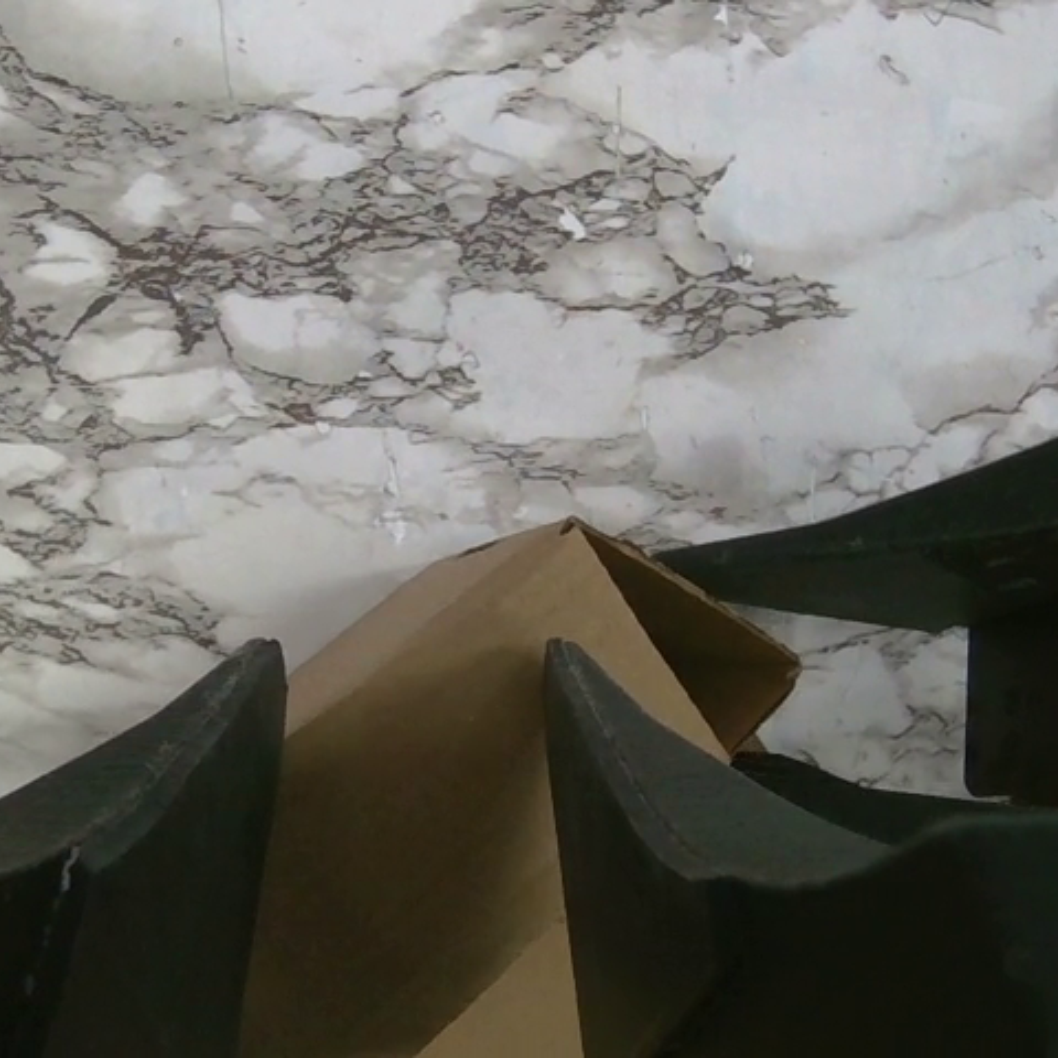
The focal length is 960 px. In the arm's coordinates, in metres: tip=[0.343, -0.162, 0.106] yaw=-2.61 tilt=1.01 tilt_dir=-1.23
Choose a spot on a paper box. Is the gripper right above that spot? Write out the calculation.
Paper box: pixel (406, 964)
Going straight down, the gripper lands at: (398, 659)
Offset right in the image ≈ 0.000 m
Offset up in the image ≈ -0.046 m
Image right, in the arm's axes = (cos(yaw), sin(yaw)) = (cos(-2.61), sin(-2.61)) = (-0.862, -0.507)
Image up, in the arm's axes = (-sin(yaw), cos(yaw)) = (0.507, -0.862)
Move = offset right · image right + offset up · image up = 0.000 · (-0.862, -0.507) + (-0.046) · (0.507, -0.862) = (-0.023, 0.040) m
Goal = tip + move = (0.343, -0.162) + (-0.023, 0.040) = (0.320, -0.122) m
Length of the move = √((-0.023)² + 0.040²) = 0.046 m
Lined up (within 0.02 m)? 0.046 ≥ 0.02, so no
